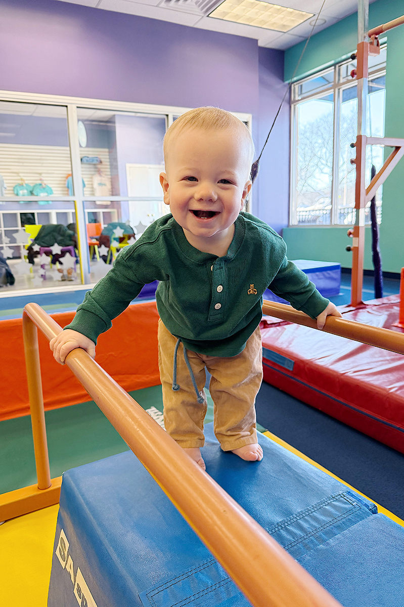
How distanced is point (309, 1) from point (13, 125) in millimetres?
3358

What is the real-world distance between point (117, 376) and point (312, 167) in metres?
5.23

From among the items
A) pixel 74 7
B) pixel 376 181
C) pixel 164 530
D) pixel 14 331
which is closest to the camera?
pixel 164 530

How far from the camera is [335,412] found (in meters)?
1.79

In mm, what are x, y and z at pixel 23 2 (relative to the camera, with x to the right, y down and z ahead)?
(-1627, -2740, 3779)

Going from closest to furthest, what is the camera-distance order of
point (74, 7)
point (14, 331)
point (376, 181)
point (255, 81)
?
point (14, 331) < point (376, 181) < point (74, 7) < point (255, 81)

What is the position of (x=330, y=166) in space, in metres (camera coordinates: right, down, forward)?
(1.84, -1.95, 5.92)

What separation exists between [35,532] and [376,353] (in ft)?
5.25

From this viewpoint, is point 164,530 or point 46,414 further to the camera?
point 46,414

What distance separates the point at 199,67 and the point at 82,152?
175cm

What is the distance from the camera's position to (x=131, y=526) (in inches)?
29.4

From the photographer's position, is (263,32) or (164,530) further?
(263,32)

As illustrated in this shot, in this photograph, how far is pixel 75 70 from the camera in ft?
13.4

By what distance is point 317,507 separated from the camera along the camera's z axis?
31.3 inches

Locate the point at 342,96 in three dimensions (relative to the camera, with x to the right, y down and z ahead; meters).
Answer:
(1.90, -2.80, 5.62)

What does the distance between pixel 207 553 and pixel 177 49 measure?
514cm

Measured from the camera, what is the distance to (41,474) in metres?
1.28

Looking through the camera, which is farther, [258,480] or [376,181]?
[376,181]

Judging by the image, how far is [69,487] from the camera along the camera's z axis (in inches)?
35.0

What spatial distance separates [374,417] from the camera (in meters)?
1.61

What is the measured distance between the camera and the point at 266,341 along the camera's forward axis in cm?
224

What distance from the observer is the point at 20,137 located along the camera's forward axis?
4051mm

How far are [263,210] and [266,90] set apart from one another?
1699 millimetres
